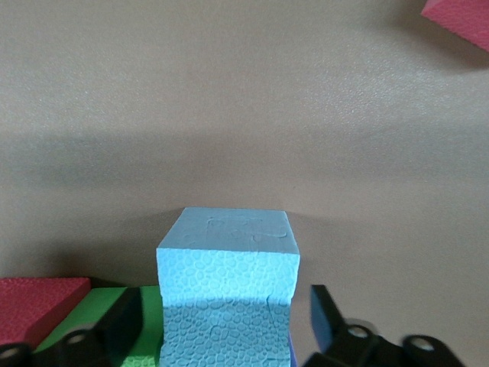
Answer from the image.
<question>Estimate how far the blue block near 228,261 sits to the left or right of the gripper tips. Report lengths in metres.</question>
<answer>0.003 m to the right</answer>
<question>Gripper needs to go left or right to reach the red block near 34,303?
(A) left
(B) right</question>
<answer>A</answer>
